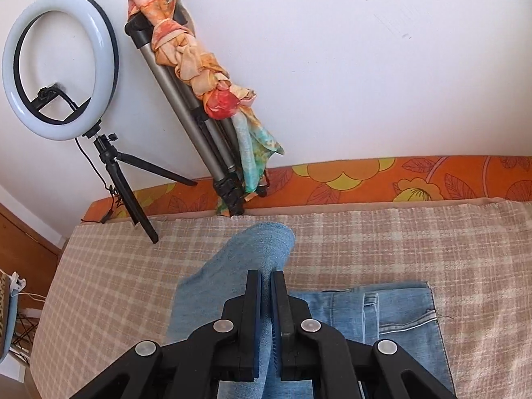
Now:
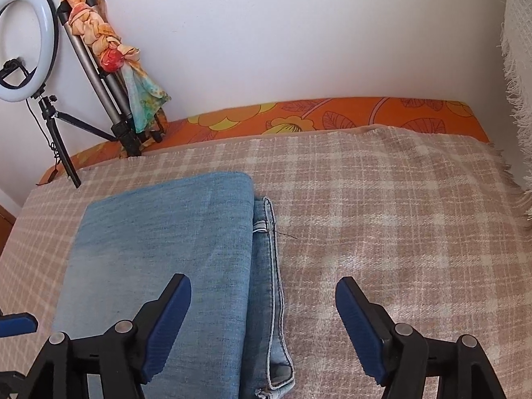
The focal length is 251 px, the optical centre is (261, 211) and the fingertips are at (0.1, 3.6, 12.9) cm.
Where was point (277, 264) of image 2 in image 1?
[443, 344]
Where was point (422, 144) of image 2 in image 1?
[529, 218]
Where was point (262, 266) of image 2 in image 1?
[437, 351]
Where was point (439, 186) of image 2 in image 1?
out of view
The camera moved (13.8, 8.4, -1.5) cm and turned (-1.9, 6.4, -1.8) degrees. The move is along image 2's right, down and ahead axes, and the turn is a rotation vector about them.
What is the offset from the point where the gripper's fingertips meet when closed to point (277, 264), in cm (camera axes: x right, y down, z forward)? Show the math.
Same point in image 1: (443, 344)
Lens distortion: too large to triangulate
Depth by eye ~ 20.3 cm
Right of the camera = (x - centre x) * depth / focal length = (277 - 261) * 20.3 / 251 = 1.3 cm
Down from the camera = (y - centre y) * depth / focal length = (264 - 211) * 20.3 / 251 = 4.3 cm
From the fingertips = (right, down, depth) - fingertips = (1.3, 4.3, 20.3) - (0.1, 3.6, 12.9) = (1.2, 0.7, 7.4) cm
Would the fingertips close on that exact spot? no
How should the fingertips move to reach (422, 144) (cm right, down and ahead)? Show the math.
Same point in image 1: (529, 218)
Lens distortion: too large to triangulate
Depth by eye ~ 22.3 cm
Right of the camera ~ 17.4 cm
Down from the camera ~ -7.3 cm
From the fingertips = (right, down, depth) - fingertips = (17.4, -7.3, 22.3) - (0.1, 3.6, 12.9) = (17.3, -10.9, 9.4) cm
Would the fingertips close on that exact spot? no
